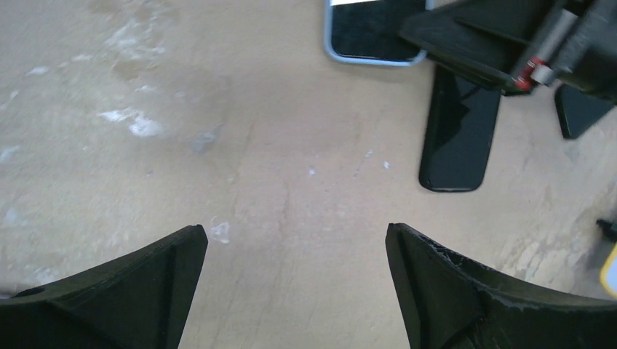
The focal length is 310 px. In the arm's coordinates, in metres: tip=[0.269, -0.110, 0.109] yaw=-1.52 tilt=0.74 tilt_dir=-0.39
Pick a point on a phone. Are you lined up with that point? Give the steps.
Phone: pixel (463, 110)
Spot straight below the gripper: (255, 188)
Offset right in the image ≈ 0.190 m
Offset up in the image ≈ 0.061 m
Image right, in the arm's axes = (cos(yaw), sin(yaw)) = (cos(-1.52), sin(-1.52)) = (0.051, -0.999)
Image up, in the arm's axes = (-sin(yaw), cos(yaw)) = (0.999, 0.051)
Move = offset right × image right + offset up × image up = 0.190 × (0.051, -0.999) + 0.061 × (0.999, 0.051) = (0.071, -0.187) m
Goal = tip + move = (0.269, -0.110) + (0.071, -0.187) = (0.340, -0.297) m
Distance to move = √(0.071² + (-0.187)²) = 0.200 m
Lined up (within 0.02 m)? 0.200 ≥ 0.02, so no
